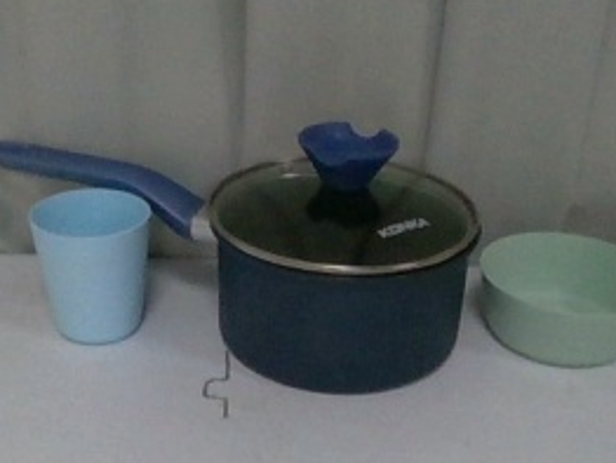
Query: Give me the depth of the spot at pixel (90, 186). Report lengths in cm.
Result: Roughly 65.2 cm from the viewpoint.
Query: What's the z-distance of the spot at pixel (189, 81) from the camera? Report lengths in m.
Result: Close to 0.644 m.
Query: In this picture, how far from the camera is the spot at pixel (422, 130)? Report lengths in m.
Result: Approximately 0.665 m.
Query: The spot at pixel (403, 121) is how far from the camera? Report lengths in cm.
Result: Approximately 66.1 cm.
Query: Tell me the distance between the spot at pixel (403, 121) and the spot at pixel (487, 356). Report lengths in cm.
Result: About 17.1 cm apart.
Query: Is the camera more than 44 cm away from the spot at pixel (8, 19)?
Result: yep
